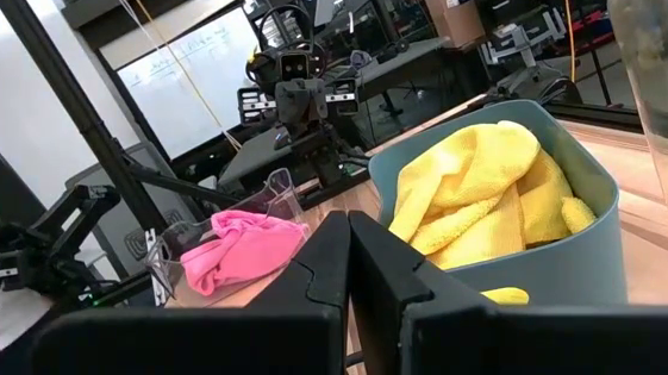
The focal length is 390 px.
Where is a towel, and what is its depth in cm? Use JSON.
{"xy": [255, 248], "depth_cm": 58.4}
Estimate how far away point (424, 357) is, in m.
0.052
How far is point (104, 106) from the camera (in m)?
3.316
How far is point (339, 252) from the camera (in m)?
0.079
